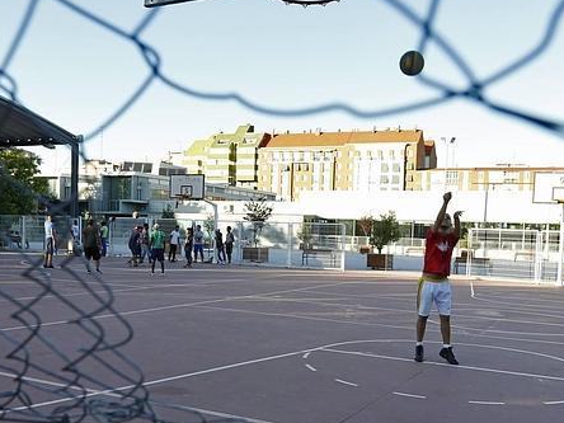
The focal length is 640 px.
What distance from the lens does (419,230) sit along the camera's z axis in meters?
50.6

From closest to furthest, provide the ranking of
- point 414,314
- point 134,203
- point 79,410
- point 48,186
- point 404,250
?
point 79,410
point 414,314
point 48,186
point 404,250
point 134,203

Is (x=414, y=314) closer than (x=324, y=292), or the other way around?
(x=414, y=314)

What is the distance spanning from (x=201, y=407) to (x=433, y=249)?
358 centimetres

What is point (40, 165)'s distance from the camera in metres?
43.6

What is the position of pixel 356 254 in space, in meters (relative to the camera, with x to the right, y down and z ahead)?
(4.23, 2.46, 35.95)

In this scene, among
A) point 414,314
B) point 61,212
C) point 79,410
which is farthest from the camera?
point 414,314

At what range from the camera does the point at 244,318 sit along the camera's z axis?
35.6ft

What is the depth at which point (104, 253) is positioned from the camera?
95.2 ft

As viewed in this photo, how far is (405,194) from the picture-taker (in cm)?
5326

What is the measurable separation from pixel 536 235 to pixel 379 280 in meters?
7.28

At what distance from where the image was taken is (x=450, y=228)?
7.59 meters

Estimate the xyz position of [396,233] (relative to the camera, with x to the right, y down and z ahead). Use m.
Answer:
(6.12, 1.15, 33.60)

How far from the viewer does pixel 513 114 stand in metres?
2.28

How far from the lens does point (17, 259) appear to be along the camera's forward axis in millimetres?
25516

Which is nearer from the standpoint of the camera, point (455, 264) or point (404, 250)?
point (455, 264)

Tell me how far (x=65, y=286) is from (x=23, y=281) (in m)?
1.51

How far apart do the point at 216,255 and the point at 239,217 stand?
27661 millimetres

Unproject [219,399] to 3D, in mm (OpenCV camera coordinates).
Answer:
(-538, 1614, 5466)

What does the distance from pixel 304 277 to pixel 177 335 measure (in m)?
13.7

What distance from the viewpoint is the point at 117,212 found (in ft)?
174

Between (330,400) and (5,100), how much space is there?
348 cm

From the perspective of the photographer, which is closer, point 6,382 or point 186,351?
point 6,382
